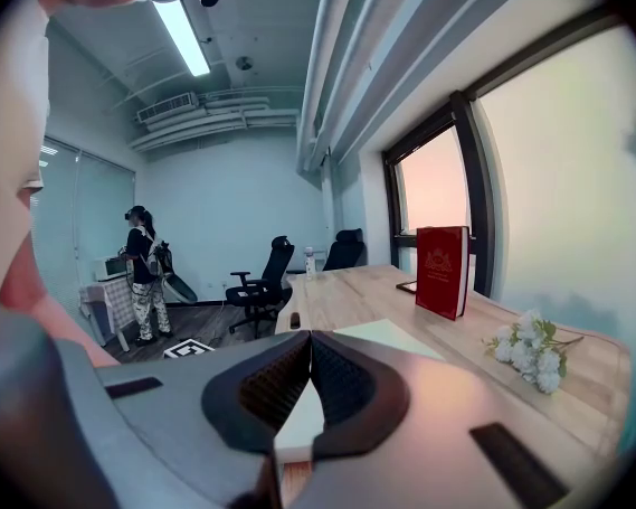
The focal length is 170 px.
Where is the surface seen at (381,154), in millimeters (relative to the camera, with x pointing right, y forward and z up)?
(650, 1490, 993)

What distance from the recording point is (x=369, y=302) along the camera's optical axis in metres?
0.645

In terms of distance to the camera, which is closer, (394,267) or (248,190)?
(394,267)

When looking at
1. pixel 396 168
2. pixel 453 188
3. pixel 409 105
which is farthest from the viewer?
pixel 396 168

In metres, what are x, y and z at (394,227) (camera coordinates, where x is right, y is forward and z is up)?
(0.735, 1.545, 0.254)

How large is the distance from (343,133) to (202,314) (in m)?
2.952

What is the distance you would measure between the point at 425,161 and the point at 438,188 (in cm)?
25.3

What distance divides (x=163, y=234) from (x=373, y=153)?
128.08 inches

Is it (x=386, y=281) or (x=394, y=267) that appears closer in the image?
(x=386, y=281)

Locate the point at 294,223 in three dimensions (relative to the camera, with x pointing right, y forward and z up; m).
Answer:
(-0.357, 2.521, 0.476)

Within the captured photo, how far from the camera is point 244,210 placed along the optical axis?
2.377m

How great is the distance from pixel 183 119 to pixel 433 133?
291.7cm

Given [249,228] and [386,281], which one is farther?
[249,228]

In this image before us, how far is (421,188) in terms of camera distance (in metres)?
1.214

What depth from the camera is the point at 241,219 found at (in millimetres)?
2386

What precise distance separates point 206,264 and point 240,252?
62.1cm

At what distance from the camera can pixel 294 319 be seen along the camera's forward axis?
1.869 ft

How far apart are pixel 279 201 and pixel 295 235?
0.570 metres

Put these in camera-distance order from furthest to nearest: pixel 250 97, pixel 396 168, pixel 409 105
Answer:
1. pixel 250 97
2. pixel 396 168
3. pixel 409 105

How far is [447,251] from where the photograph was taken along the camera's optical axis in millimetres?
431

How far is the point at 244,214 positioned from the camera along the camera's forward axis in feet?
7.815

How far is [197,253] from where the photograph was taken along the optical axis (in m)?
2.316

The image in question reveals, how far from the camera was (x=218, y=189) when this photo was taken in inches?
89.39
